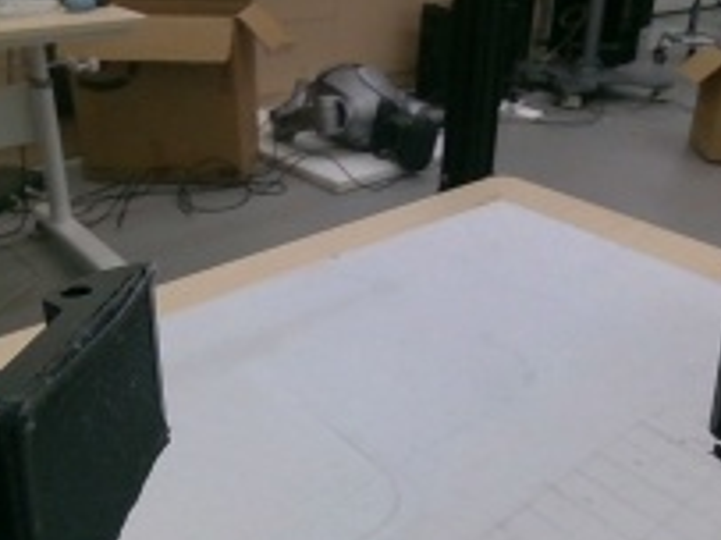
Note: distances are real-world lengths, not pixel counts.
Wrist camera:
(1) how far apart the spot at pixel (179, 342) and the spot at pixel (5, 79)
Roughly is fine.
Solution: 1724 millimetres
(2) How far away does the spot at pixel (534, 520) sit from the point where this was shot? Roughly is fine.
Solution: 355 millimetres
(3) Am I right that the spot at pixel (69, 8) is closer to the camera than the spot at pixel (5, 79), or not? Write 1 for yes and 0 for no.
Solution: 1
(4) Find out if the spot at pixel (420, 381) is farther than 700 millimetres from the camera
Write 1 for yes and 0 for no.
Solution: 0
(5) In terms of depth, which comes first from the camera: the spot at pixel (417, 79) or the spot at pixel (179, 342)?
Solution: The spot at pixel (179, 342)
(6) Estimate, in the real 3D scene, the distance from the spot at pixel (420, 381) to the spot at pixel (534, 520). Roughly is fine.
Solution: 116 millimetres
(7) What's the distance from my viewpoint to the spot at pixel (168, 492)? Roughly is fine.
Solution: 366 millimetres
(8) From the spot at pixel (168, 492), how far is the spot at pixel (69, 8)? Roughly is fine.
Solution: 1455 millimetres
